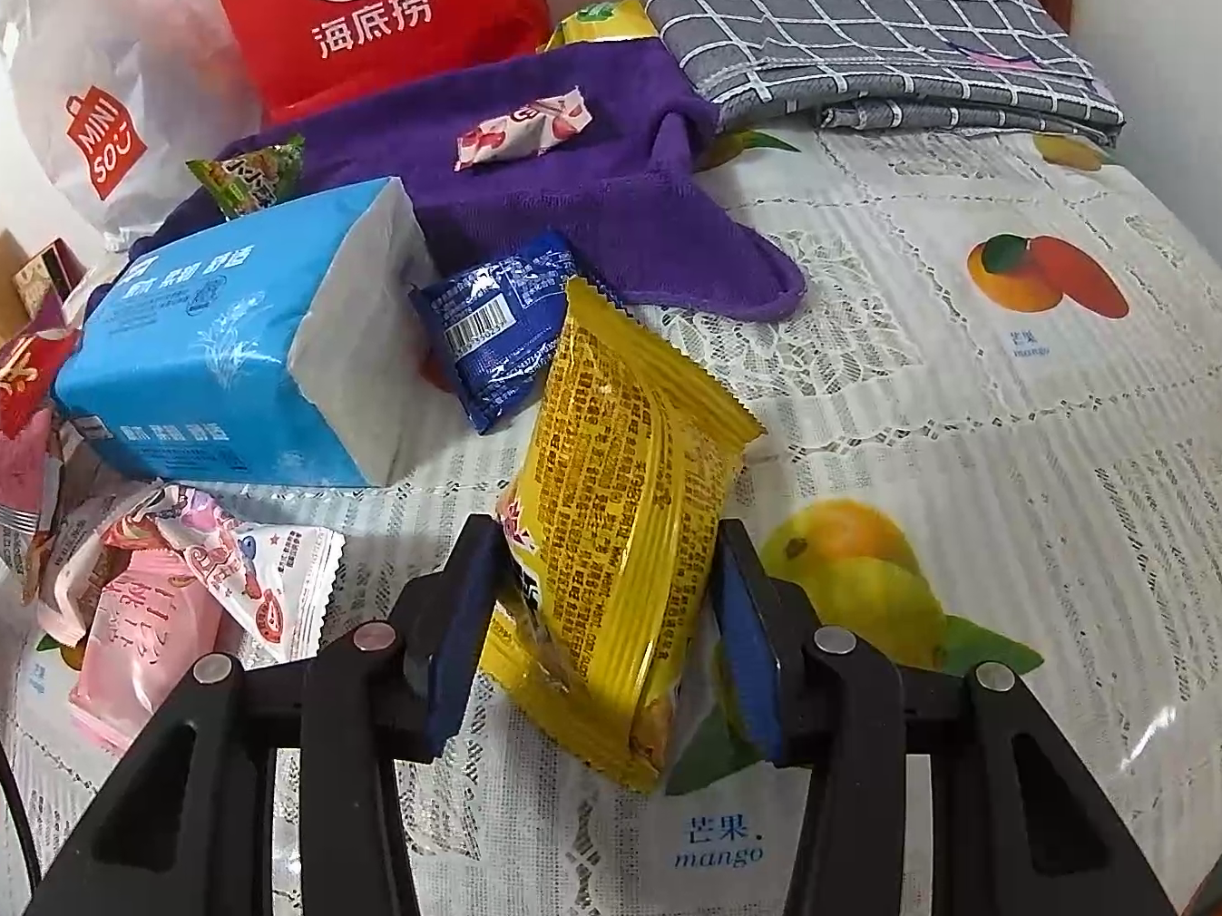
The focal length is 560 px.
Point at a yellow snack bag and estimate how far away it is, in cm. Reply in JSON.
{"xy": [621, 490], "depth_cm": 10.0}
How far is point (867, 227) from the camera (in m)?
0.200
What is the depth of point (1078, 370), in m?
0.137
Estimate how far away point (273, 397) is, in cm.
12.6
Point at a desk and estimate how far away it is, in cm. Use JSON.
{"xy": [1048, 408], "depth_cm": 13.2}
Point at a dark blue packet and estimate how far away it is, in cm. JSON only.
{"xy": [503, 326], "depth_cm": 16.4}
